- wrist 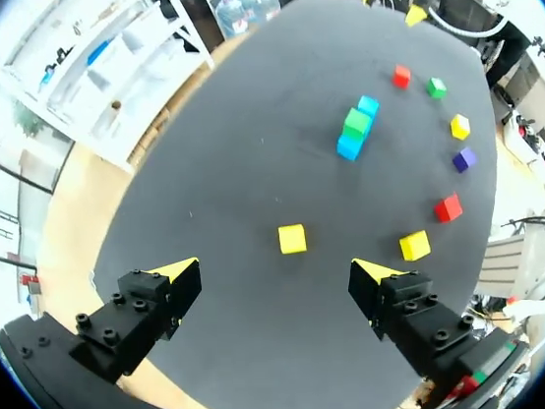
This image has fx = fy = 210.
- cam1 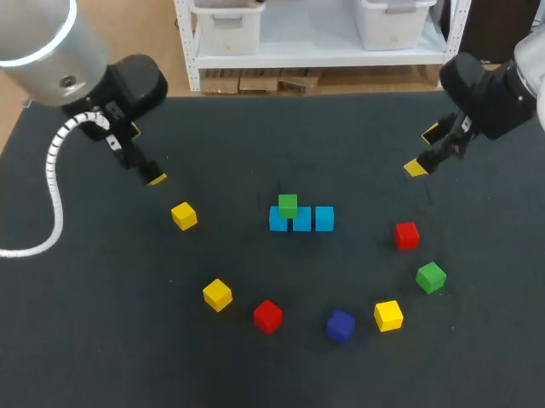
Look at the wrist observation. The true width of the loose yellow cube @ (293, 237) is 1.3in.
